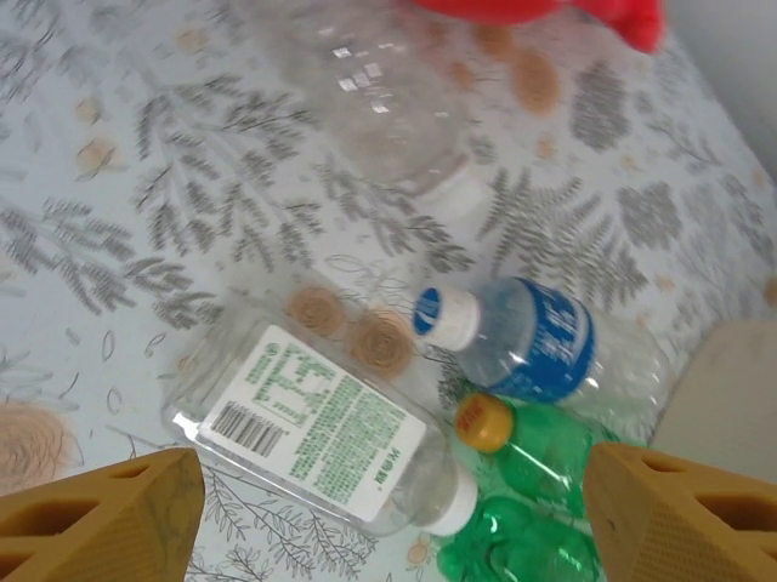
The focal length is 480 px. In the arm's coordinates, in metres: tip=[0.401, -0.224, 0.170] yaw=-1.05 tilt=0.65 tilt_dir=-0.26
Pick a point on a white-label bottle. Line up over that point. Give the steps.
White-label bottle: pixel (310, 429)
Spot straight below the gripper: (262, 380)
Gap right in the image ≈ 0.021 m
Gap up in the image ≈ -0.024 m
Image right, in the arm's axes = (cos(yaw), sin(yaw)) = (cos(-1.05), sin(-1.05)) = (0.498, -0.867)
Image up, in the arm's axes = (-sin(yaw), cos(yaw)) = (0.867, 0.498)
Move = gap right · image right + gap up · image up = 0.021 · (0.498, -0.867) + (-0.024) · (0.867, 0.498) = (-0.010, -0.030) m
New position = tip + move = (0.401, -0.224) + (-0.010, -0.030) = (0.391, -0.254) m
Length of the move = √((-0.010)² + (-0.030)²) = 0.032 m
Lined up to begin with (within 0.02 m)? 0.032 ≥ 0.02, so no
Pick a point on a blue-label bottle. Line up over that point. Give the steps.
Blue-label bottle: pixel (534, 352)
Spot straight below the gripper: (262, 380)
Gap right in the image ≈ 0.126 m
Gap up in the image ≈ 0.005 m
Image right, in the arm's axes = (cos(yaw), sin(yaw)) = (cos(-1.05), sin(-1.05)) = (0.498, -0.867)
Image up, in the arm's axes = (-sin(yaw), cos(yaw)) = (0.867, 0.498)
Move = gap right · image right + gap up · image up = 0.126 · (0.498, -0.867) + 0.005 · (0.867, 0.498) = (0.067, -0.107) m
New position = tip + move = (0.401, -0.224) + (0.067, -0.107) = (0.468, -0.331) m
Length of the move = √(0.067² + (-0.107)²) = 0.126 m
Lined up to begin with (within 0.02 m)? 0.126 ≥ 0.02, so no
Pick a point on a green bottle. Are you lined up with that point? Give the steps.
Green bottle: pixel (522, 511)
Spot straight below the gripper: (262, 380)
Gap right in the image ≈ 0.143 m
Gap up in the image ≈ -0.088 m
Image right, in the arm's axes = (cos(yaw), sin(yaw)) = (cos(-1.05), sin(-1.05)) = (0.498, -0.867)
Image up, in the arm's axes = (-sin(yaw), cos(yaw)) = (0.867, 0.498)
Move = gap right · image right + gap up · image up = 0.143 · (0.498, -0.867) + (-0.088) · (0.867, 0.498) = (-0.005, -0.168) m
New position = tip + move = (0.401, -0.224) + (-0.005, -0.168) = (0.396, -0.392) m
Length of the move = √((-0.005)² + (-0.168)²) = 0.168 m
Lined up (within 0.02 m)? 0.168 ≥ 0.02, so no
